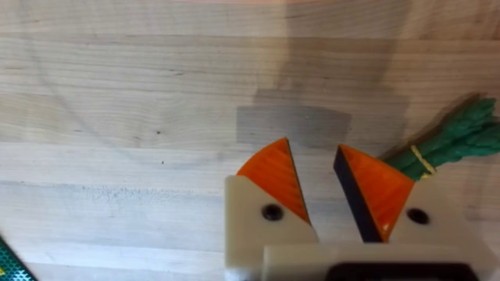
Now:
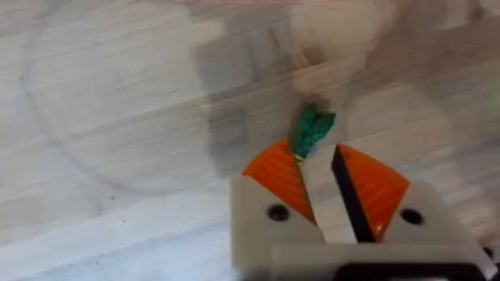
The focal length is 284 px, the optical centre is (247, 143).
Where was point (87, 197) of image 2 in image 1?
[126, 121]
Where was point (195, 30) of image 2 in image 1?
out of view
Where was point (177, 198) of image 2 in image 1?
[237, 159]
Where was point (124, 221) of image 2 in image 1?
[163, 163]
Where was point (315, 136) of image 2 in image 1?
[470, 150]
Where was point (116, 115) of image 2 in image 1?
[197, 23]
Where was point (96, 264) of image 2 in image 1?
[116, 196]
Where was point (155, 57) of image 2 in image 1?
out of view
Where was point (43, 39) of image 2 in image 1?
out of view
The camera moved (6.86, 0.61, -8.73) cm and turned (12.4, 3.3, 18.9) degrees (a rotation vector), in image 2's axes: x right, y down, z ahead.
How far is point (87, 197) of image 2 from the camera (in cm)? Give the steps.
In image 1: (126, 121)
Lens distortion: small
Corrected for the turn = (126, 121) rotated by (-12.4, -3.3, -18.9) degrees = (113, 227)
Disparity in y = 227 - 197 = 30 px
Pixels from centre = 227 - 143 = 84 px
Depth = (focal length * move down - pixels from centre * move ahead) / disparity = (284 * 0.61 - 84 * (-8.73)) / 30 = (173.24 - (-733.32)) / 30 = 906.56 / 30 = 30.2 cm
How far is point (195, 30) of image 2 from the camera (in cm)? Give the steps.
In image 1: out of view, so can't triangulate
Depth: about 25.5 cm
